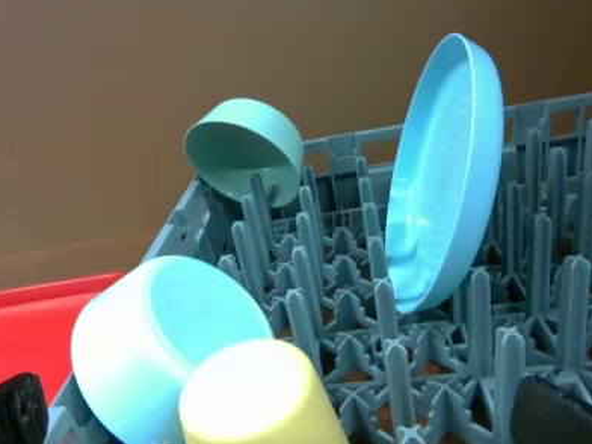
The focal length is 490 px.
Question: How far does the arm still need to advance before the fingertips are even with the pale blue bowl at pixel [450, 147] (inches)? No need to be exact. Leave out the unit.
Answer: 11

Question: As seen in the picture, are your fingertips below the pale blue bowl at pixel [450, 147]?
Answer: yes

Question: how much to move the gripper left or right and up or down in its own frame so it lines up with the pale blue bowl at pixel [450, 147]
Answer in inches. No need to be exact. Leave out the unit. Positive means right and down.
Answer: [5, 1]

